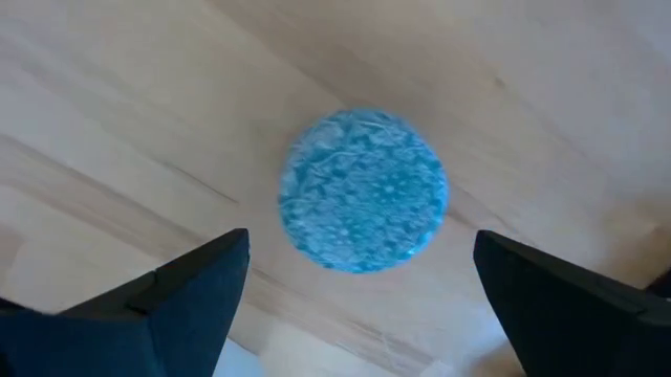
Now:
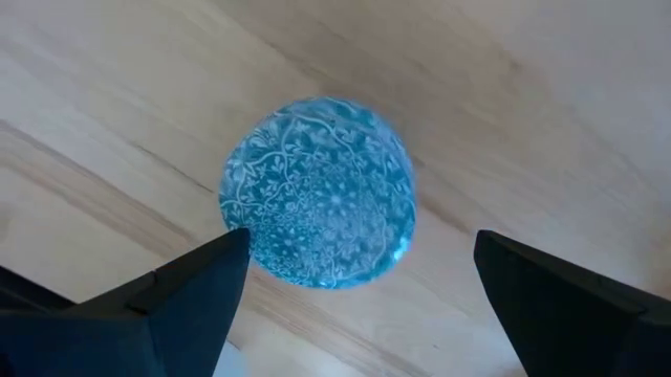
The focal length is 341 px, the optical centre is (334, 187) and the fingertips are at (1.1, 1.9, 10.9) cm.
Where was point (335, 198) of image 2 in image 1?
[388, 188]
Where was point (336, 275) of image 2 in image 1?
[382, 257]
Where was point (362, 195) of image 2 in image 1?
[410, 183]
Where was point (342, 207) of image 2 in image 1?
[393, 195]
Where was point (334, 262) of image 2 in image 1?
[384, 245]
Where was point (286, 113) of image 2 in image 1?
[337, 121]
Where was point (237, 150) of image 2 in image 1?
[302, 153]
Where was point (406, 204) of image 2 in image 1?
[441, 188]
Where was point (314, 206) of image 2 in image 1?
[370, 197]
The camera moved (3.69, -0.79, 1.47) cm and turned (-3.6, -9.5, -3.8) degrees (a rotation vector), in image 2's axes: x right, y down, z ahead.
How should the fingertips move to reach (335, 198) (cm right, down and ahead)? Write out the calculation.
Match in image 1: (388, 188)
Lens distortion: small
With the camera's turn undone = (388, 188) rotated by (3.6, 9.5, 3.8) degrees = (449, 172)
Parallax in x = 449 − 335 = 114 px
Pixels from centre = 449 − 334 = 115 px
Depth = (focal length × move right − pixels from centre × move ahead) / parallax = (341 × 3.69 − 115 × 1.47) / 114 = (1258.29 − 169.05) / 114 = 1089.24 / 114 = 9.6 cm
Right of the camera = (x − centre x) × depth / focal length = (335 − 334) × 9.6 / 341 = 0.0 cm
Down from the camera = (y − centre y) × depth / focal length = (198 − 187) × 9.6 / 341 = 0.3 cm
From the fingertips = (right, down, depth) − fingertips = (0.0, 0.3, 9.6) − (1.1, 1.9, 10.9) = (-1.1, -1.6, -1.3) cm
Would the fingertips close on that exact spot? no
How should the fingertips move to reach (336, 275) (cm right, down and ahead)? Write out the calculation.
Match in image 1: (382, 257)
Lens distortion: small
With the camera's turn undone = (382, 257) rotated by (3.6, 9.5, 3.8) degrees = (436, 242)
Parallax in x = 436 − 336 = 100 px
Pixels from centre = 436 − 334 = 102 px
Depth = (focal length × move right − pixels from centre × move ahead) / parallax = (341 × 3.69 − 102 × 1.47) / 100 = (1258.29 − 149.94) / 100 = 1108.35 / 100 = 11.1 cm
Right of the camera = (x − centre x) × depth / focal length = (336 − 334) × 11.1 / 341 = 0.1 cm
Down from the camera = (y − centre y) × depth / focal length = (275 − 187) × 11.1 / 341 = 2.9 cm
From the fingertips = (right, down, depth) − fingertips = (0.1, 2.9, 11.1) − (1.1, 1.9, 10.9) = (-1.0, 1.0, 0.2) cm
Would the fingertips close on that exact spot? maybe
